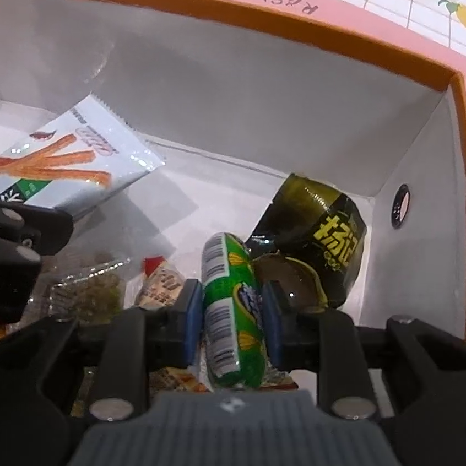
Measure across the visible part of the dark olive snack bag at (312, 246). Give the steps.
Actual span ≈ 5.4 cm
Endpoints: (262, 215), (358, 274)
Apparent span = √((358 − 262)² + (274 − 215)²) = 113 px
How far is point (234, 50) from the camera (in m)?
0.18
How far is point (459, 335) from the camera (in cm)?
10.8
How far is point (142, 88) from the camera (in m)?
0.22
